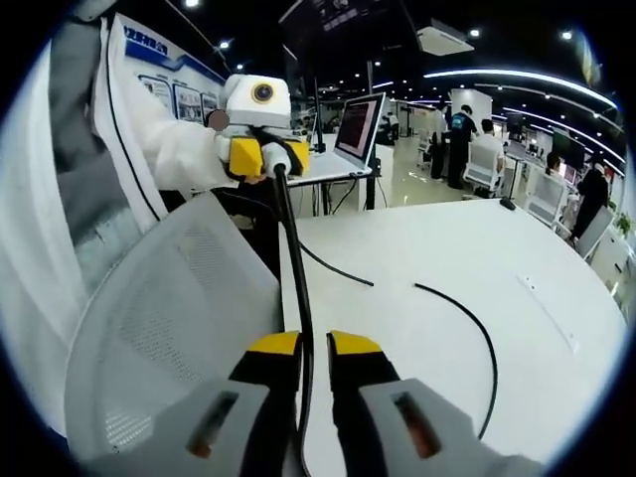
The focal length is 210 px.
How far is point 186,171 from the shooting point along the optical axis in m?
0.26

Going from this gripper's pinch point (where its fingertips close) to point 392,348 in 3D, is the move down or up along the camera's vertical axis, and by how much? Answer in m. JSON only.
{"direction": "down", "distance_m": 0.110}

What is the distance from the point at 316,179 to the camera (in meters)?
0.57

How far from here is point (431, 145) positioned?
3405 mm

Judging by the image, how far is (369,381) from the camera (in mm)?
63

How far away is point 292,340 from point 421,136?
5.04 metres

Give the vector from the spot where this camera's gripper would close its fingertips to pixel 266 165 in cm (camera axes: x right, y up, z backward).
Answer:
(-4.0, 11.2, -0.9)

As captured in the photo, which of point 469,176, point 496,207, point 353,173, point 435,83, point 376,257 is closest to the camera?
point 376,257

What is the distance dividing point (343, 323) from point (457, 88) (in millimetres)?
6715

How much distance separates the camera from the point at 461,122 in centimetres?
227.9

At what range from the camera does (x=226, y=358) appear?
0.22 m

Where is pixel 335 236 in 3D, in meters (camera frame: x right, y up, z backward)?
(0.045, 0.008, -0.569)

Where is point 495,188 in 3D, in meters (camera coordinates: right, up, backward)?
(2.258, 0.648, -1.904)

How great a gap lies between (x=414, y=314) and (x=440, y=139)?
3.87 metres

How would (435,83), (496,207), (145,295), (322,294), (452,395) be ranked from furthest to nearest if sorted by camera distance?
1. (435,83)
2. (496,207)
3. (322,294)
4. (452,395)
5. (145,295)

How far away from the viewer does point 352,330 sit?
0.32 metres

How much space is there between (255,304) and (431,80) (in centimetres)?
650.3

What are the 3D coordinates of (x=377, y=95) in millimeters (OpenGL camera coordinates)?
(174, 427, -501)

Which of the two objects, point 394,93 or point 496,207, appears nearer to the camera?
point 496,207

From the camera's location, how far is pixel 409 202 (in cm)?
252.6

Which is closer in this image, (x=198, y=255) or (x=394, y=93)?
(x=198, y=255)

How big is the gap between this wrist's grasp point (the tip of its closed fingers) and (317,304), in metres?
0.25

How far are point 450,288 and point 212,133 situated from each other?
52.3 centimetres

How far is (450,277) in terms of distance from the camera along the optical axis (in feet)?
1.29

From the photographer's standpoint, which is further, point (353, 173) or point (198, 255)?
point (353, 173)

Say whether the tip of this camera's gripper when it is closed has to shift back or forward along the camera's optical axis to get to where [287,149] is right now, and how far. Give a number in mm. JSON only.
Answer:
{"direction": "forward", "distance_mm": 28}

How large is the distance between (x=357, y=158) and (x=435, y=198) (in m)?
2.55
